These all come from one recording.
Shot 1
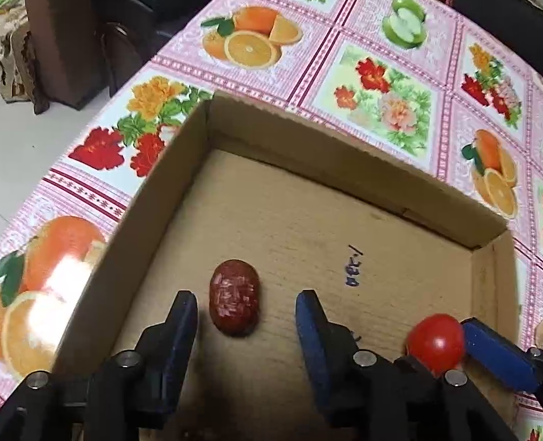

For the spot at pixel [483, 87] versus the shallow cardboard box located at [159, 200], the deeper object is the spot at pixel [483, 87].
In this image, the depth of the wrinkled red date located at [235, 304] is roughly 12.4 cm.
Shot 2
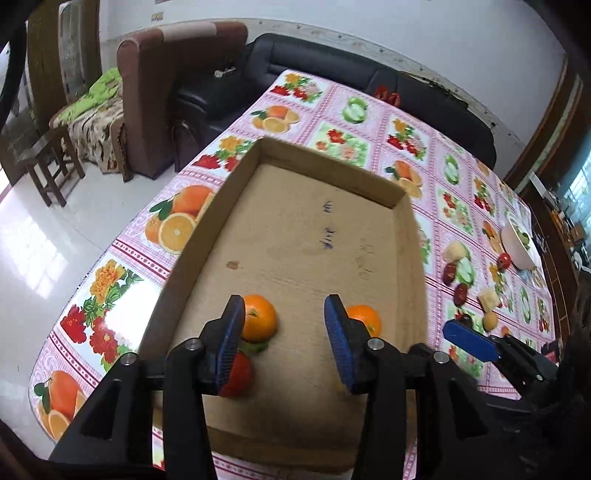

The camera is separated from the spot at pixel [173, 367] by 6.2 cm.
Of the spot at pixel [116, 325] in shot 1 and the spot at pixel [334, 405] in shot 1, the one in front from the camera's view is the spot at pixel [334, 405] in shot 1.
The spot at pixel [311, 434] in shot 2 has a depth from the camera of 12.7 cm.
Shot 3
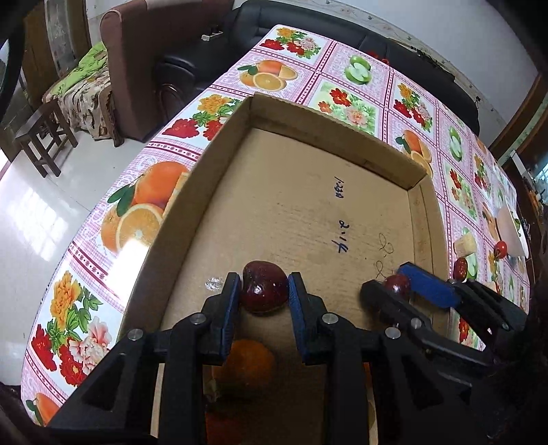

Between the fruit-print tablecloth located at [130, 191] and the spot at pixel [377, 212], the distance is 21.6 cm.
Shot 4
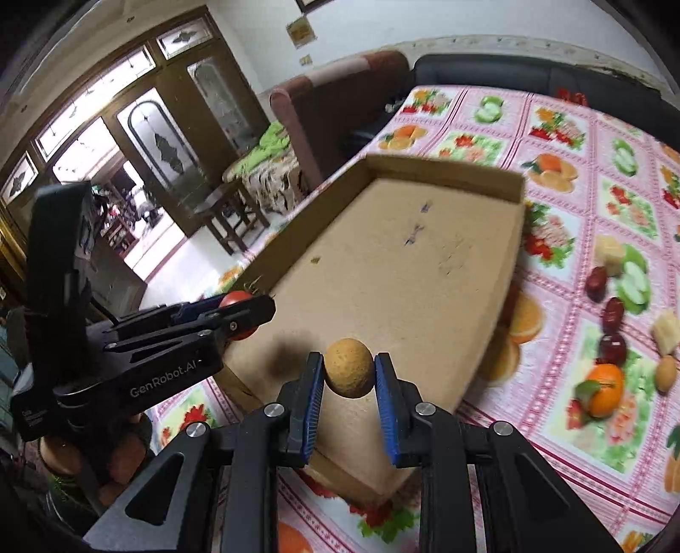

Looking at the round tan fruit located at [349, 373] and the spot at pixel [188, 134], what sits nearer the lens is the round tan fruit located at [349, 373].
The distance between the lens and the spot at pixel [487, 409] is 13.7 cm.
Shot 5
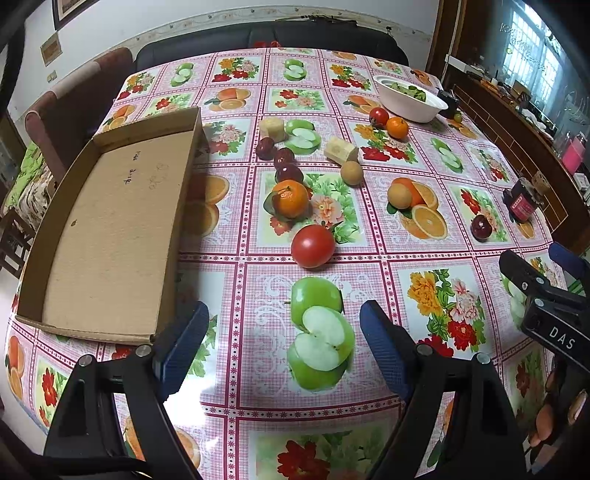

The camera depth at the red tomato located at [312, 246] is 16.6 cm.
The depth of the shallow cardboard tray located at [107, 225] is 19.5 cm.
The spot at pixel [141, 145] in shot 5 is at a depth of 27.3 cm.
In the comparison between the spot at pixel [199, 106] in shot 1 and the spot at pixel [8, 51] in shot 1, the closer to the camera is the spot at pixel [199, 106] in shot 1.
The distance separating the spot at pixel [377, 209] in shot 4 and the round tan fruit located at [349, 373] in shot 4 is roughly 21.8 cm.
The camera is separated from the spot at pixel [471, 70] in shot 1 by 25.9 cm.
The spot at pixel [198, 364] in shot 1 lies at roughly 12.4 cm from the camera.
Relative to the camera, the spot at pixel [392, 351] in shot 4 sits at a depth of 17.9 cm.
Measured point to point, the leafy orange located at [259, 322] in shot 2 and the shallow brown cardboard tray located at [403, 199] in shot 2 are 23.9 cm apart.
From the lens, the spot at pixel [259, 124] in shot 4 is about 261.0 cm away.
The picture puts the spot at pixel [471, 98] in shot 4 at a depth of 32.9 cm.
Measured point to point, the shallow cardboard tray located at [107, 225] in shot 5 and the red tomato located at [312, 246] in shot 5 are 21.9 cm apart.
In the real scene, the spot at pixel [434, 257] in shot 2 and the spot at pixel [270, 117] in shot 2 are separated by 33.5 cm, point to point.
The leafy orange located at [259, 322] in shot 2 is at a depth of 14.5 cm.
